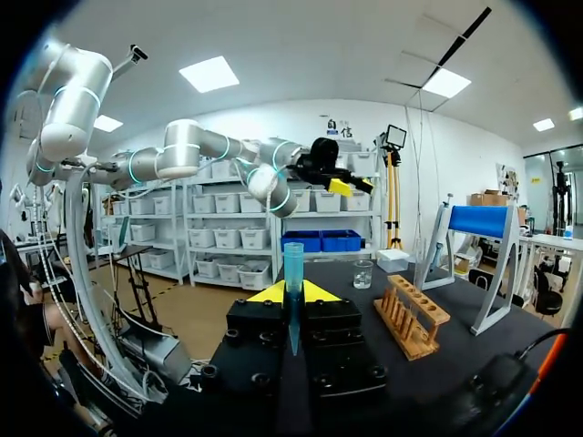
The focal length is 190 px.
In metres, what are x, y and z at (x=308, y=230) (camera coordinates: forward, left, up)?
(2.516, -0.169, -0.238)

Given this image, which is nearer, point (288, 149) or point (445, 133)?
point (288, 149)

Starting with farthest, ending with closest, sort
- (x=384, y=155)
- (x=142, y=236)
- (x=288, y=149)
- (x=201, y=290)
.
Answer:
(x=142, y=236) → (x=201, y=290) → (x=384, y=155) → (x=288, y=149)

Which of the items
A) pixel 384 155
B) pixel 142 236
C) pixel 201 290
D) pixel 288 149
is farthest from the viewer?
pixel 142 236

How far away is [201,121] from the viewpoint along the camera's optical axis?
2.67 metres

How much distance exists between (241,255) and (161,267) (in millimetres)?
1331

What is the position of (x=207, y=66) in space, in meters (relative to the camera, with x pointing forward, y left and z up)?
(1.524, 0.992, 1.640)

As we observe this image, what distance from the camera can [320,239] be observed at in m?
1.98

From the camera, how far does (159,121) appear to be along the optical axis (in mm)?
2559

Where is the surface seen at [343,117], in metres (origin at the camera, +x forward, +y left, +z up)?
(2.496, -0.704, 1.379)

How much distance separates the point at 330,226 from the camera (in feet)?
8.37

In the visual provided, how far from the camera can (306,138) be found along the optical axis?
253.9 centimetres

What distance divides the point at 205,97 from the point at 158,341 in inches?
114.60

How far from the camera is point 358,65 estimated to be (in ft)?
5.43

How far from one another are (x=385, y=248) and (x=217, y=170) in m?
2.16

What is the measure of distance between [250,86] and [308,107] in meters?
0.91

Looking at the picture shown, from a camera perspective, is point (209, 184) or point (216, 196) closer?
point (216, 196)

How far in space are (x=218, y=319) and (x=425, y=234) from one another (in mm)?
2944

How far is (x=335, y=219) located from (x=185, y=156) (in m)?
2.25

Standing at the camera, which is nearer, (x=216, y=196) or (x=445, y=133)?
(x=216, y=196)

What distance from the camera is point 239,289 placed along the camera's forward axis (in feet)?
7.12

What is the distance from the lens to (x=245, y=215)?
2086 mm

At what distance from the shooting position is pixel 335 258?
2.32m
